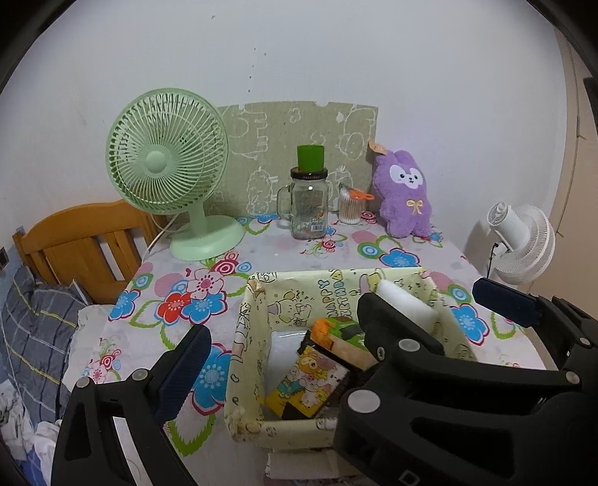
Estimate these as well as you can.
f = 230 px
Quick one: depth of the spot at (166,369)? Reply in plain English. Estimated at 6.8 centimetres.
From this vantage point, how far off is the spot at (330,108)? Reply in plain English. That's 47.4 centimetres.
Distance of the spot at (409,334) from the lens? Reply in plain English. Maybe 6.9 centimetres.
